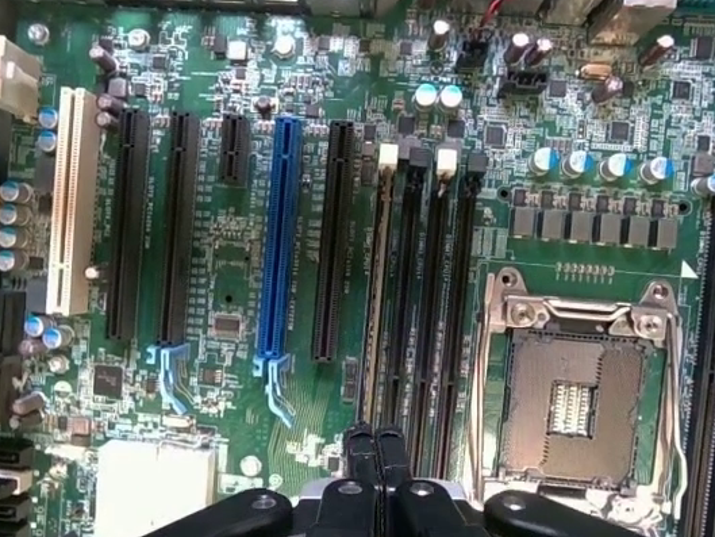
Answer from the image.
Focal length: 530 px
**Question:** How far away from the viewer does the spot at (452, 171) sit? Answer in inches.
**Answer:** 7.4 inches.

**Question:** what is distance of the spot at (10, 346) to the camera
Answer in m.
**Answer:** 0.198 meters.

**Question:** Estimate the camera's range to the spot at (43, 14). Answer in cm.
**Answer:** 20.9 centimeters.

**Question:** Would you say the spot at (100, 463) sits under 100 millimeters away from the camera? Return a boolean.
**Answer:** False

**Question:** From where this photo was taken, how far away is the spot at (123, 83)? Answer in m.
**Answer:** 0.207 meters.

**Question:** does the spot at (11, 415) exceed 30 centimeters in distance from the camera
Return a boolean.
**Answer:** False

